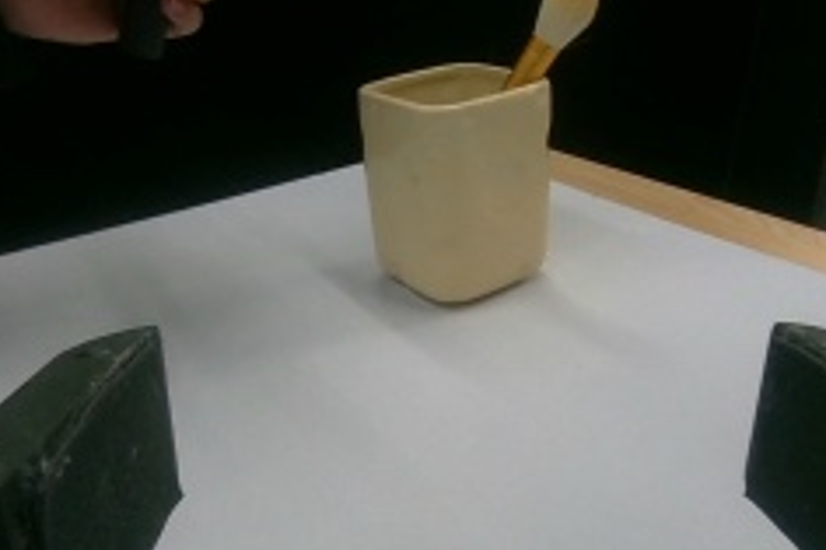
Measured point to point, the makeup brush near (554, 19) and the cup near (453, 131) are 0.08 meters apart.
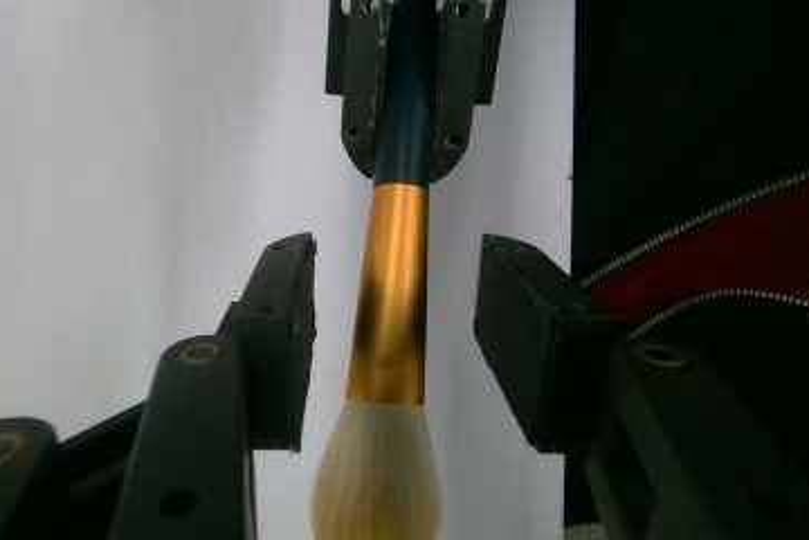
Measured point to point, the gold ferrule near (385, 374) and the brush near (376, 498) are 0.02 meters apart.
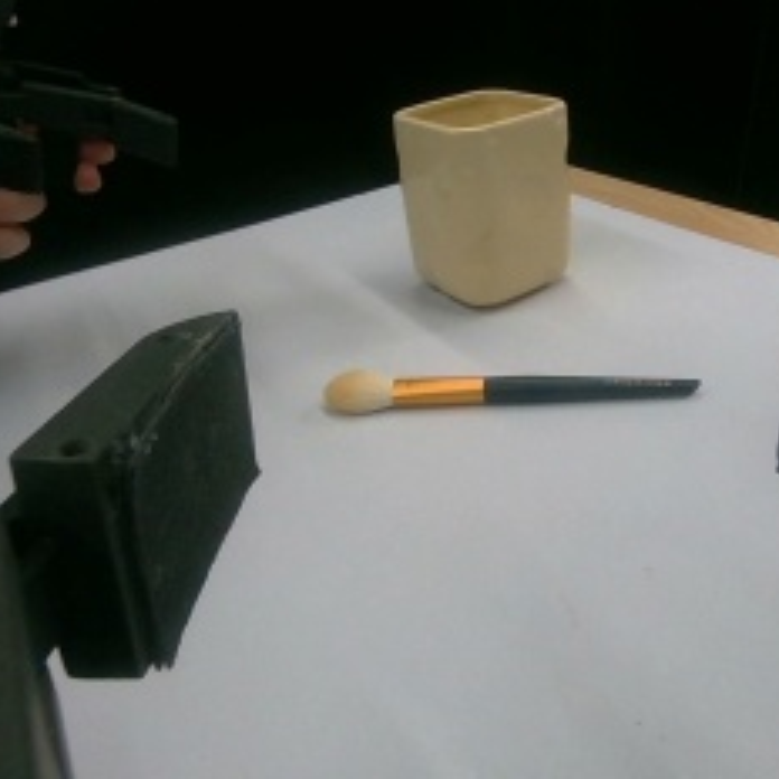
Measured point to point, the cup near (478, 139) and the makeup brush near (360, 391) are 0.15 meters apart.
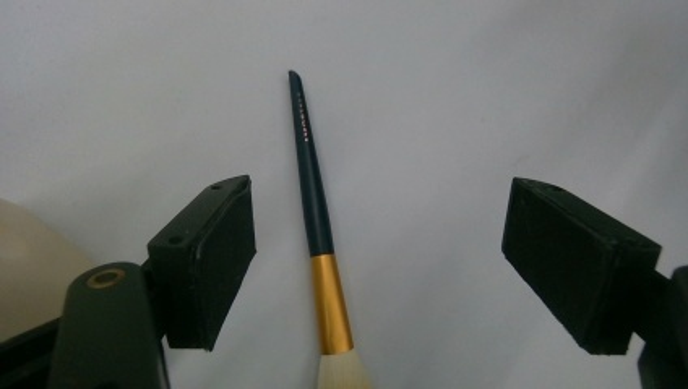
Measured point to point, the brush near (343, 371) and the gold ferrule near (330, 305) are 0.03 meters apart.
